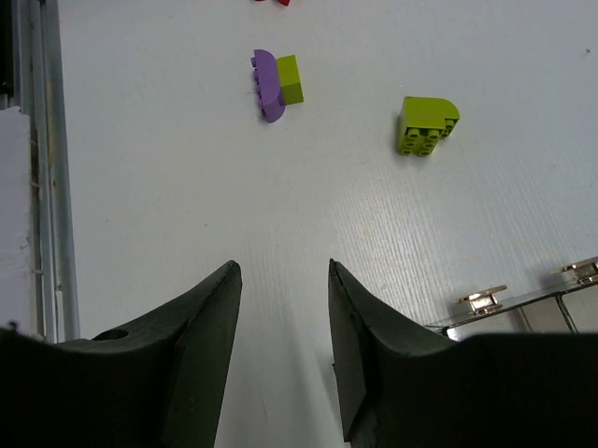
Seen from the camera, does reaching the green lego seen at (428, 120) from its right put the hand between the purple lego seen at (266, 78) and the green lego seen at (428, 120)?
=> No
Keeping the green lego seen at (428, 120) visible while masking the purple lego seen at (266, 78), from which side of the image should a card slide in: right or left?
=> Left
